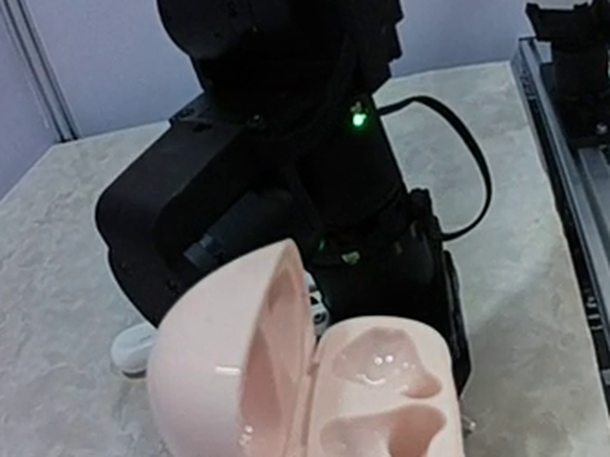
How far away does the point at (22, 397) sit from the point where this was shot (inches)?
18.3
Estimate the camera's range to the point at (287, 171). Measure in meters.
0.215
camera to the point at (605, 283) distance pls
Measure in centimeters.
39.4
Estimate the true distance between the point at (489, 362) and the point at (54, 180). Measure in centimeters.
65.8
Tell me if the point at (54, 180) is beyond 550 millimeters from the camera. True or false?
True.
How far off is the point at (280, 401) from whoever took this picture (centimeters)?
8.1
